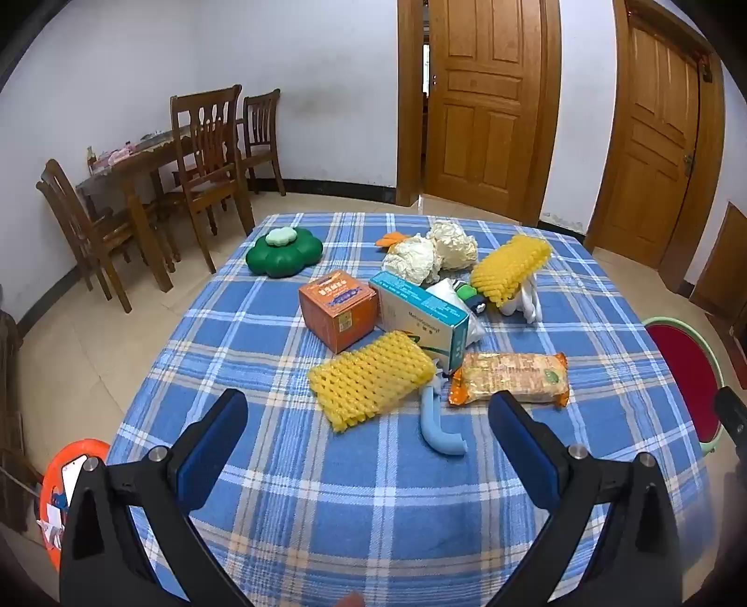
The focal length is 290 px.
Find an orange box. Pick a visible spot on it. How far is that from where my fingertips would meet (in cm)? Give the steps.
Where the fingertips would meet: at (370, 383), depth: about 13.1 cm
Orange box: at (337, 307), depth: about 21.4 cm
Ahead = object depth - fingertip depth = 21.4 - 13.1 = 8.3 cm
Right of the fingertips: about -2.5 cm
Down from the fingertips: about -3.6 cm
Distance = sqrt(ahead^2 + right^2 + down^2) = sqrt(8.3^2 + (-2.5)^2 + (-3.6)^2) = 9.4 cm
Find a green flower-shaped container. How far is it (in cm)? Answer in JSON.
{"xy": [284, 254], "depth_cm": 31.5}
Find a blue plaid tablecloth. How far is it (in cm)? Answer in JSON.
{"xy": [373, 489], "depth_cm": 15.2}
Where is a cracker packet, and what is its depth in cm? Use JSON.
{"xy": [510, 379], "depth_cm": 19.0}
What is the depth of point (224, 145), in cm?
116.9
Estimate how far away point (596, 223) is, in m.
1.358
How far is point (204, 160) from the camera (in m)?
1.084
